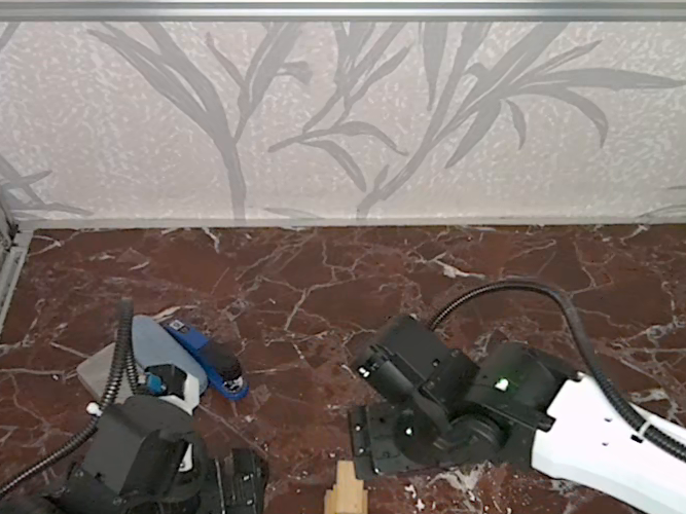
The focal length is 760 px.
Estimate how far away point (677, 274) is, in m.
1.18
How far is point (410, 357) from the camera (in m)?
0.58
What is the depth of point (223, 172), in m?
1.21
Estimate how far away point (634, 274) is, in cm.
118.9
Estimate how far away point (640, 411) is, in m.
0.51
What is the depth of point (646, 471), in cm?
48.6
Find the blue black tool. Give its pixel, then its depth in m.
(222, 370), 1.012 m
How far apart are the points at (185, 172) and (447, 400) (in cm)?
75.6
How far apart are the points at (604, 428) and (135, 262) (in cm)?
86.2
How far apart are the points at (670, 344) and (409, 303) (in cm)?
38.0
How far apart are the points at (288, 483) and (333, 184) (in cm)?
50.2
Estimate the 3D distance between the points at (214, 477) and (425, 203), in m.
0.74
